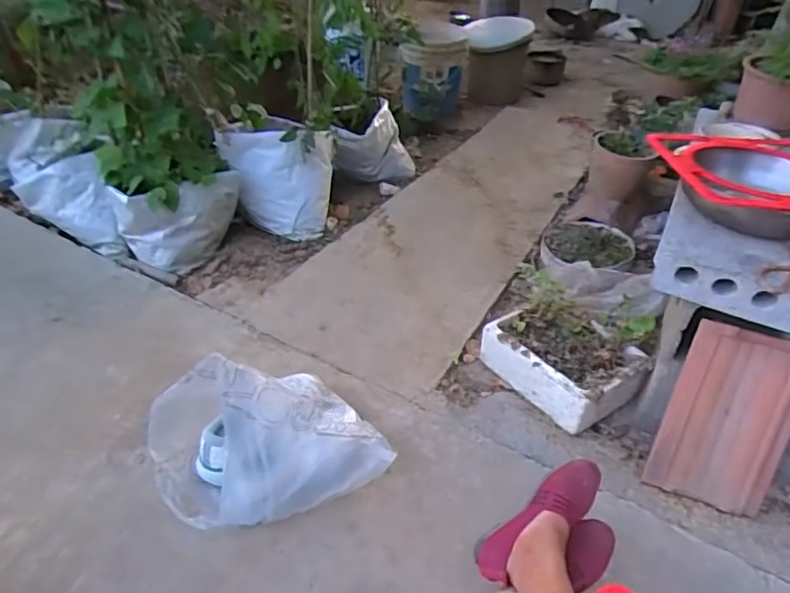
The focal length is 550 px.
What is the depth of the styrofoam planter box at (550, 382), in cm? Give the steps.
Edge pixels: (480, 334), (641, 386)
Physical span ≈ 38.7 cm
Apparent span = √((641 − 480)² + (386 − 334)²) = 169 px
Distance = focal length × physical span ÷ apparent span = 550 × 38.7 ÷ 169 = 125.9 cm
